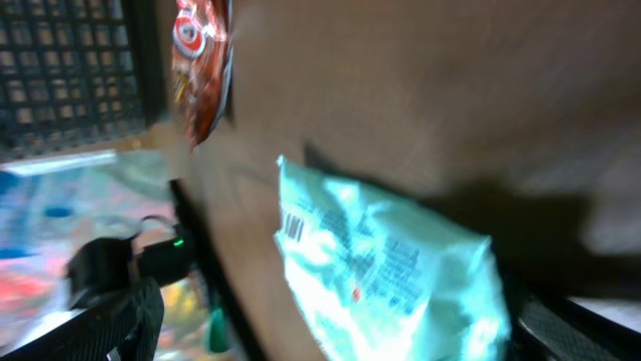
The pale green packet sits 9.8 centimeters from the camera.
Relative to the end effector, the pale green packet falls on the right.
